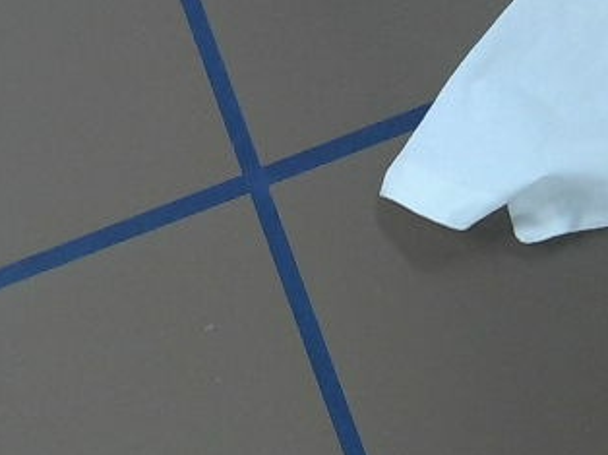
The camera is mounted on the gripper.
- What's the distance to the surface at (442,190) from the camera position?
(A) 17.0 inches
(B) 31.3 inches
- (A)
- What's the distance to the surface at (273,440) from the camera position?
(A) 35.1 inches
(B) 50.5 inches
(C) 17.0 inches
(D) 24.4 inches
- (C)
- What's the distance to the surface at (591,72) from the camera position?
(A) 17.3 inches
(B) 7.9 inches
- (A)
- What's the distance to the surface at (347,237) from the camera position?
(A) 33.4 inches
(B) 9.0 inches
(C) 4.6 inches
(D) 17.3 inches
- (D)
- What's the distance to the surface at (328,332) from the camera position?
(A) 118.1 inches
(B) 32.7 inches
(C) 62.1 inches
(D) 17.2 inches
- (D)
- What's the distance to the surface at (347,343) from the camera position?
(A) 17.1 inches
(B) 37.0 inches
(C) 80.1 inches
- (A)
